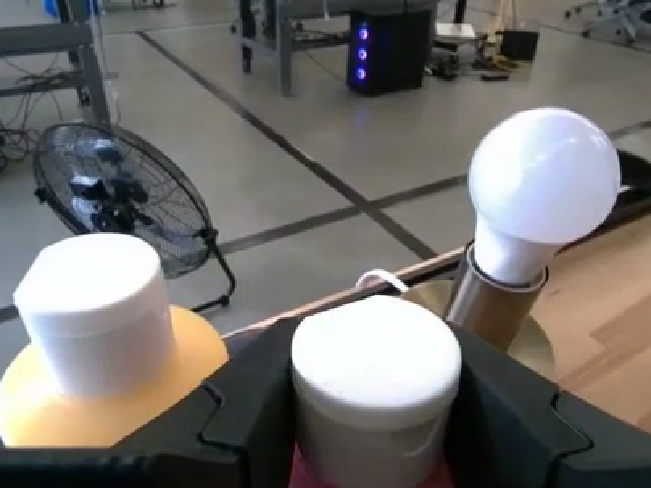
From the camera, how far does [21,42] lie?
2.307 meters

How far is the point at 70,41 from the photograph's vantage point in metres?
2.414

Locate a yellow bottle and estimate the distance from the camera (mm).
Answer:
[107,355], 97 mm

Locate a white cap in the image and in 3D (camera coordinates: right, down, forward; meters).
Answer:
[373,382], at (0.007, 0.020, 0.075)

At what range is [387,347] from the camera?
81 mm

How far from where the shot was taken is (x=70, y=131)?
1315 millimetres

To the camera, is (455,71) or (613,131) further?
(455,71)

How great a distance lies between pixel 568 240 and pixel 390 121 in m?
2.929

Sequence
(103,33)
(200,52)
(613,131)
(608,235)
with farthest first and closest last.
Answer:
(103,33), (200,52), (613,131), (608,235)

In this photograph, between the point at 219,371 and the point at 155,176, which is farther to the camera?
the point at 155,176

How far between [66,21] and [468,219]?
2116 mm

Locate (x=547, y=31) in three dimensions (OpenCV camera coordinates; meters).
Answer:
(2.099, -2.015, 5.028)

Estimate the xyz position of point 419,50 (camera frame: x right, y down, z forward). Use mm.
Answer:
(604, -1241, 3404)

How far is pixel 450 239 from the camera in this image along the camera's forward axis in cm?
199.6

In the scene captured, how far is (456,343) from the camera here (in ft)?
0.287

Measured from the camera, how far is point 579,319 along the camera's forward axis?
34.5 cm

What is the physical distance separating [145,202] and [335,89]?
2.325m

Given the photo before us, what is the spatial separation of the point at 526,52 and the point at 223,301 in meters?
3.546

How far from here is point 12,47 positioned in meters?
2.293
